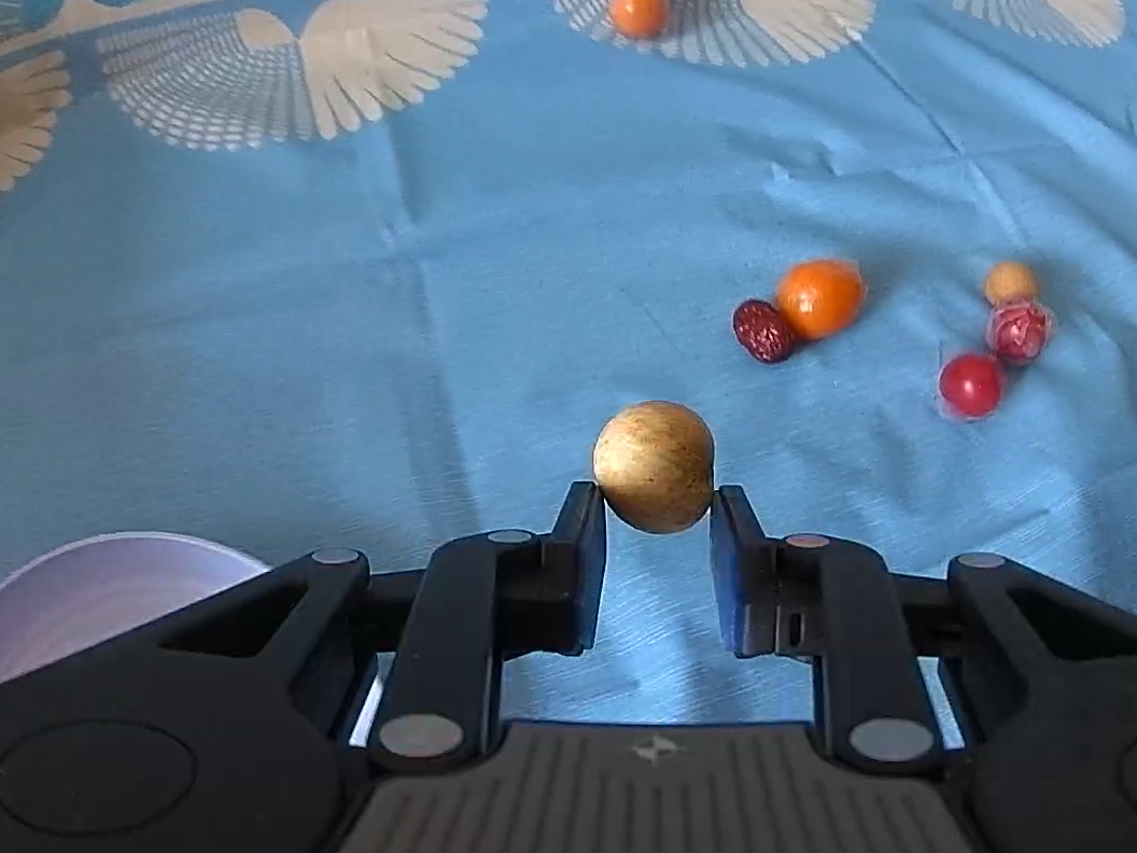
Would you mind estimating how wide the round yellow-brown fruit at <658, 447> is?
2.3 centimetres
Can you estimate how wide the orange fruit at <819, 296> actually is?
3.9 centimetres
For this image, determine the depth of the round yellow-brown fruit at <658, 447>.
14.7 centimetres
